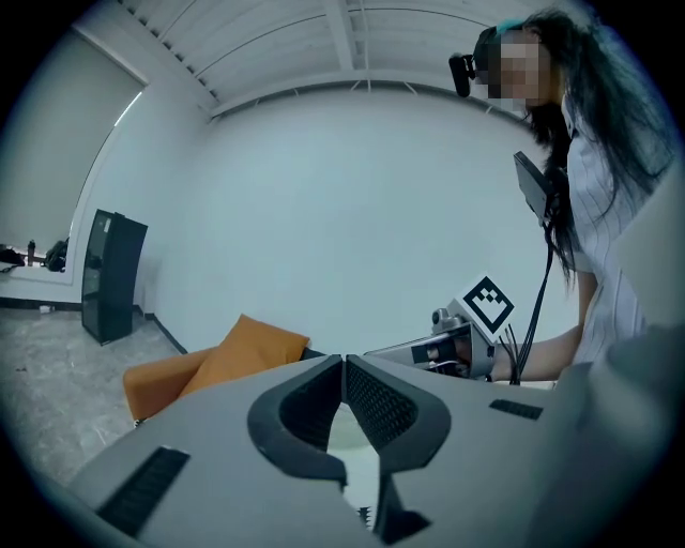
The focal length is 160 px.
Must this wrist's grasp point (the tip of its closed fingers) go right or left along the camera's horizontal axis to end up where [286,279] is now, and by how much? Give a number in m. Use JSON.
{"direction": "left", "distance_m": 0.328}

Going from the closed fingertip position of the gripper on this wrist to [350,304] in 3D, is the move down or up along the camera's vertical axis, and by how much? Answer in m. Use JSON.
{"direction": "down", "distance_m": 0.094}

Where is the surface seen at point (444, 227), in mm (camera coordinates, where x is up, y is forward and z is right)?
(258, 766, 545)

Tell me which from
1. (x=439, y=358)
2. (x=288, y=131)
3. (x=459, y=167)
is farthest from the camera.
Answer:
(x=288, y=131)

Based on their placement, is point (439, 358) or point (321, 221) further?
point (321, 221)

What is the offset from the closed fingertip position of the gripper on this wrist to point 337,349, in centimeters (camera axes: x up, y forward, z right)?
(-32.5, 67.6, -3.4)

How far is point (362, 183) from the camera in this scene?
874mm

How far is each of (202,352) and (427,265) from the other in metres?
1.18

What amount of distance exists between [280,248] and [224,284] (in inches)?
20.01

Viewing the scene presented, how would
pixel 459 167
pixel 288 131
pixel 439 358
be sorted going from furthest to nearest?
pixel 288 131 → pixel 459 167 → pixel 439 358

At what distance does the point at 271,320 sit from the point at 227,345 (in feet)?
0.97

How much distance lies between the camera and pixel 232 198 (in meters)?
1.05

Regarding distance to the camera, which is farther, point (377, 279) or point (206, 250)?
point (206, 250)

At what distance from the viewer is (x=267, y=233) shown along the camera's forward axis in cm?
95.2

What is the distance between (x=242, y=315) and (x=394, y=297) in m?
0.81

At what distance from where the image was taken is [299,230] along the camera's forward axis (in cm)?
91.2

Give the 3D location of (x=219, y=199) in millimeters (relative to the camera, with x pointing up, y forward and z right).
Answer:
(629, 1080, -1015)

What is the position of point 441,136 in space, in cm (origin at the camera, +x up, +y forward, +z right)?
(94.2, 79.2, 66.6)

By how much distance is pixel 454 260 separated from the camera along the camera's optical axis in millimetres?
744

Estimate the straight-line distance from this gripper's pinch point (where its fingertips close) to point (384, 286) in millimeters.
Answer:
710

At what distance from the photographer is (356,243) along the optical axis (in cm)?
84.3

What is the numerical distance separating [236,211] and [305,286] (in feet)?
2.66

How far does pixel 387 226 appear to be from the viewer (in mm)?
823

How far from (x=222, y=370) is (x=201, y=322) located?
0.79m

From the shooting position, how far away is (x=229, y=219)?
1.03 m

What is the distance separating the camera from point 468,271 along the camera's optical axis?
72.5 centimetres

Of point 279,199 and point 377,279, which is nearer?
point 377,279
